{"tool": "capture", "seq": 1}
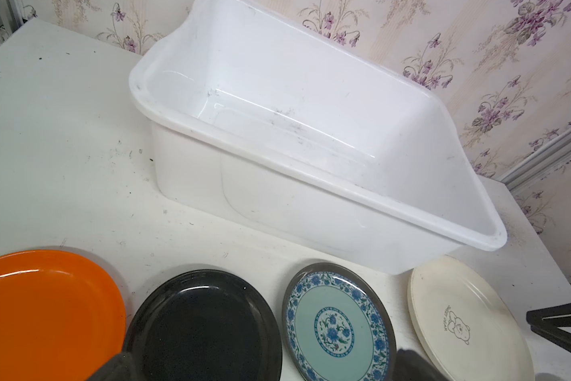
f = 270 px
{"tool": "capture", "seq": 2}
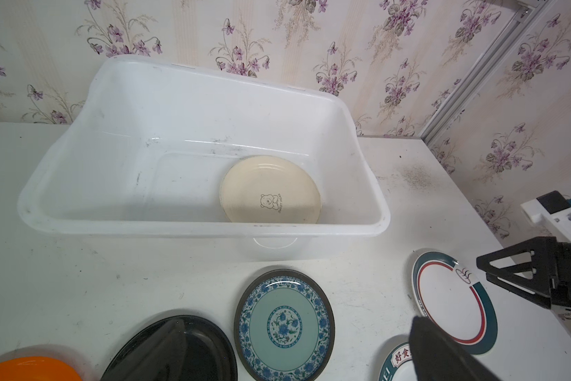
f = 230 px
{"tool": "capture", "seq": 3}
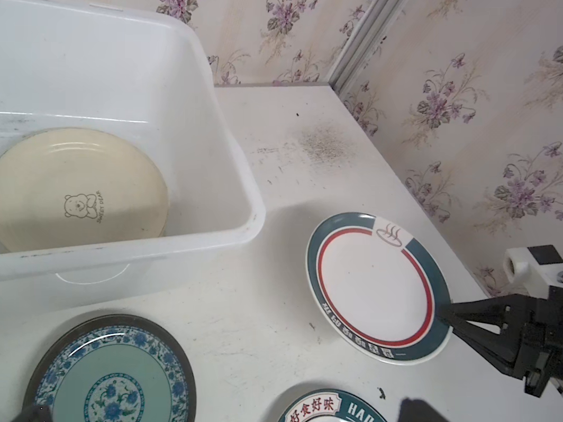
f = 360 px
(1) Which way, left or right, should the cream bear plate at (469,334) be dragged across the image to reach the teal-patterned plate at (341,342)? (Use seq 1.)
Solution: left
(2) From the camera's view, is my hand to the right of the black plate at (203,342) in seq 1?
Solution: yep
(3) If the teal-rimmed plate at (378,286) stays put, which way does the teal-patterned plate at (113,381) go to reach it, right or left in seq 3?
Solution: right
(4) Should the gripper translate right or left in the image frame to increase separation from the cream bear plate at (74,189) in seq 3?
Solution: right
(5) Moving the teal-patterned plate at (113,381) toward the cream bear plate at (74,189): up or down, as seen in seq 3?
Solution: up
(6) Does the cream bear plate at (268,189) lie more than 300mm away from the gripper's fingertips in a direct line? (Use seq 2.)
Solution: yep
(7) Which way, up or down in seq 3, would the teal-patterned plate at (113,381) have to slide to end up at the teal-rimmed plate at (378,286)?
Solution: up
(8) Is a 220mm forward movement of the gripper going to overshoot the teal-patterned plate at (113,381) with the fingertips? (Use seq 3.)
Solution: yep
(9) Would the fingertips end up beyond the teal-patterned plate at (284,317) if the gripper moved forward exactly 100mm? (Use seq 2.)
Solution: nope
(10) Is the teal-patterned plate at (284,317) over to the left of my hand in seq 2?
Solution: yep
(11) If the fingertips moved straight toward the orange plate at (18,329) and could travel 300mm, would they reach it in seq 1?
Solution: yep
